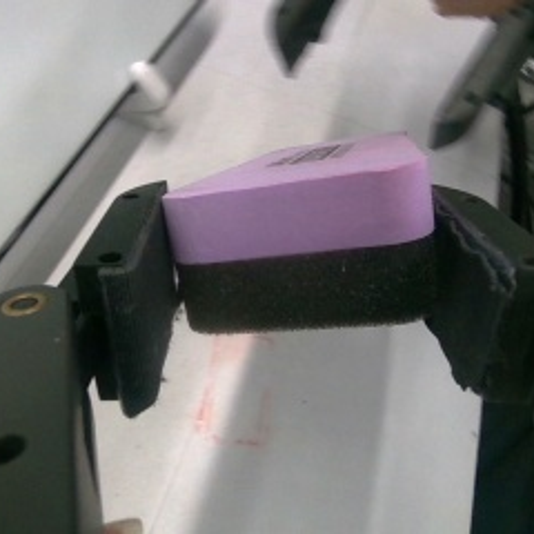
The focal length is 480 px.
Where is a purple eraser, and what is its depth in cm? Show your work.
Position in the image: (325, 196)
Edges: (167, 219), (430, 184)
Size in the image = √((430 − 167)² + (219 − 184)²) = 265 px
True size ≈ 5.2 cm
Distance from the camera = focal length × true size ÷ size in the image = 480 × 5.2 ÷ 265 = 9.4 cm
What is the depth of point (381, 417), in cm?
19.4
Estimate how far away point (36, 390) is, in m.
0.061
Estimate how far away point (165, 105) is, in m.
0.256
